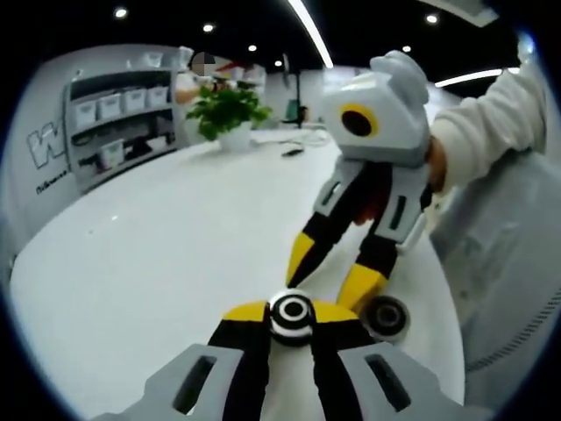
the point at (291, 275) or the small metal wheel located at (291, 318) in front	small metal wheel located at (291, 318)
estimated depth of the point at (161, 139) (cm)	194.3
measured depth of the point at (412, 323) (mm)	112
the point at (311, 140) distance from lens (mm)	930
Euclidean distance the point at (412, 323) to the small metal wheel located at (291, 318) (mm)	107
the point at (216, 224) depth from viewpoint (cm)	25.4
